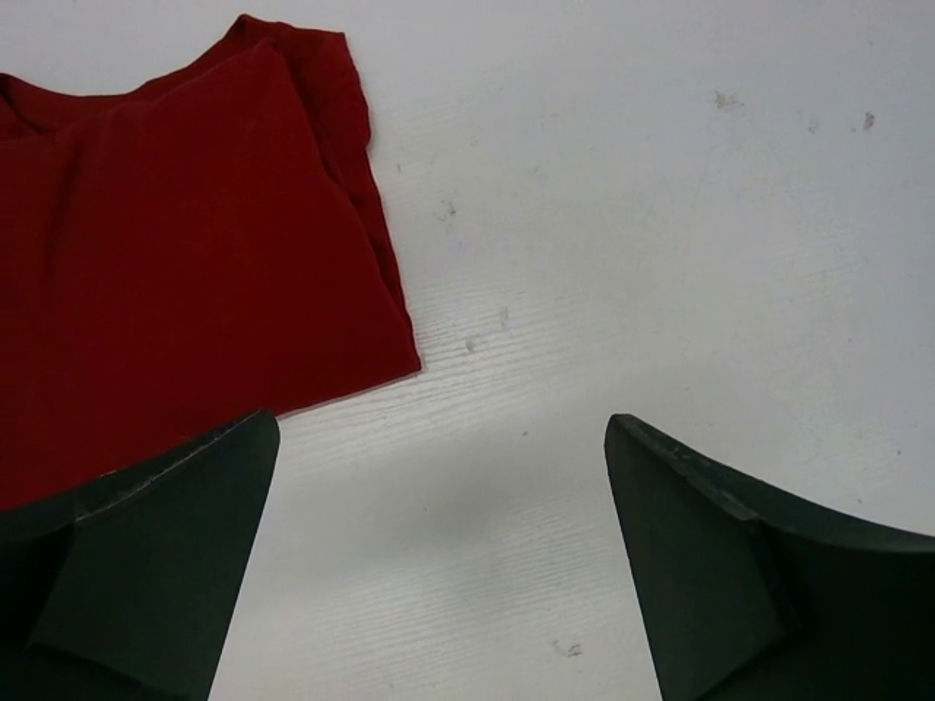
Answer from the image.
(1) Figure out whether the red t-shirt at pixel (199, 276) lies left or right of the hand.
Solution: My answer: left.
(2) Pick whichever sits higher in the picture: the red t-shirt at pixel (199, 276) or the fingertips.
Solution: In the picture, the red t-shirt at pixel (199, 276) appears higher than the fingertips.
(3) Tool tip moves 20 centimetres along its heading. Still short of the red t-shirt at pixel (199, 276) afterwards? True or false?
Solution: False.
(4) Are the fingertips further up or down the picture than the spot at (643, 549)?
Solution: In the picture, the fingertips appear further up.
